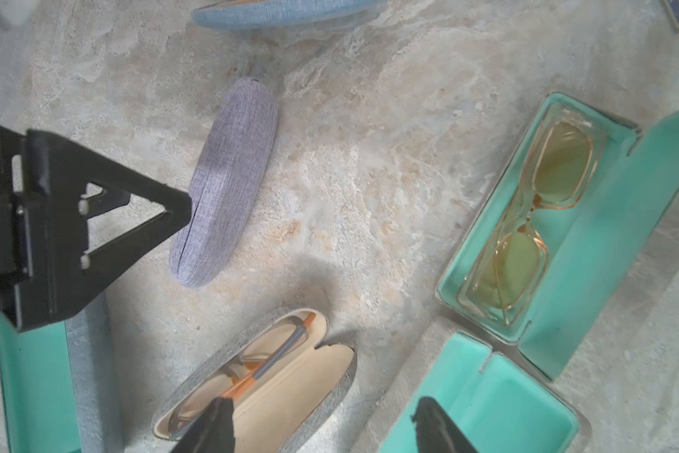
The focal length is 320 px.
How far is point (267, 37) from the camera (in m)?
0.307
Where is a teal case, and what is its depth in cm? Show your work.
Pixel: (593, 236)
Endpoints: (517, 148), (649, 234)
Size in the image = sqrt((649 - 517)**2 + (234 - 148)**2) = 158 px
Real size ~ 9.2 cm
Distance = focal length * real size / size in the image = 320 * 9.2 / 158 = 18.6 cm
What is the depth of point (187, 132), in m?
0.326
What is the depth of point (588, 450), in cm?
22.9
